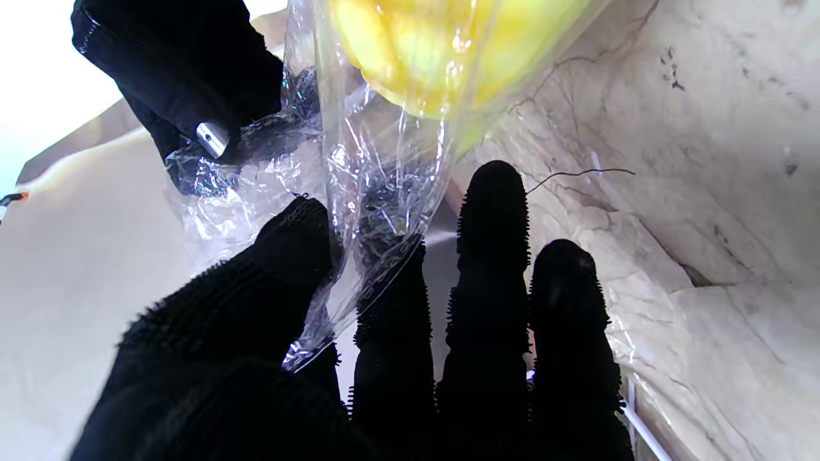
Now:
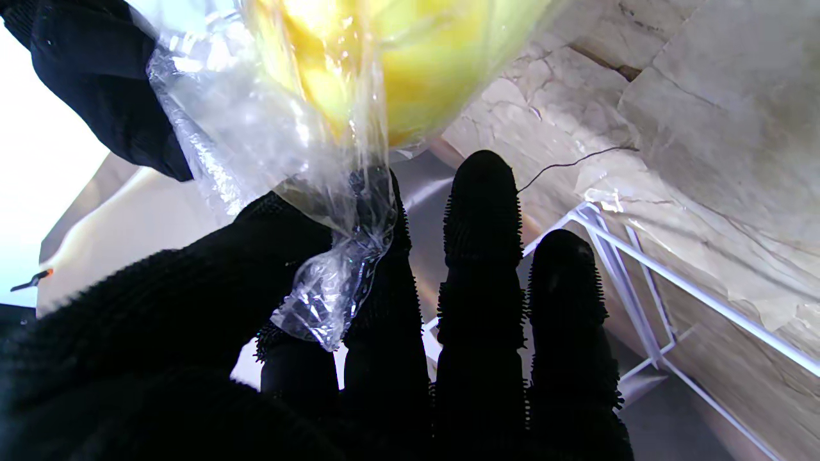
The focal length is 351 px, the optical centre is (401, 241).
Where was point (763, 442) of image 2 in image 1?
out of view
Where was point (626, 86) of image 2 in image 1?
[688, 287]
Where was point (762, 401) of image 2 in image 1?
out of view
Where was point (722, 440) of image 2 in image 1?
out of view
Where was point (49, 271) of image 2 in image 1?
[23, 195]
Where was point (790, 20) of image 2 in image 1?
out of view
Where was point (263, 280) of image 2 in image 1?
on the gripper
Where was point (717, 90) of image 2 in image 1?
[788, 350]
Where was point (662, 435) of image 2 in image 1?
out of view
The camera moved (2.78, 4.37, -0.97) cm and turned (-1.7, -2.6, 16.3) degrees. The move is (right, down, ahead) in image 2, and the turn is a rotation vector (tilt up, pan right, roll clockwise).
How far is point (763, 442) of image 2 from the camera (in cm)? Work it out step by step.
Same point in image 1: out of view, so can't triangulate
Depth ≈ 32.6 cm
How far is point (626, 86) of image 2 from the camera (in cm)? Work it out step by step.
Same point in image 1: (688, 287)
Lens distortion: small
Without the rotation = (688, 287) rotated by (1.7, 2.6, -16.3) degrees = (715, 190)
Parallax in y = 190 - 86 = 104 px
Pixels from centre = 190 - 241 = -51 px
Depth = (focal length × move down - pixels from centre × move ahead) / parallax = (351 × 4.37 - (-51) × (-0.97)) / 104 = (1533.87 - 49.47) / 104 = 1484.4 / 104 = 14.3 cm
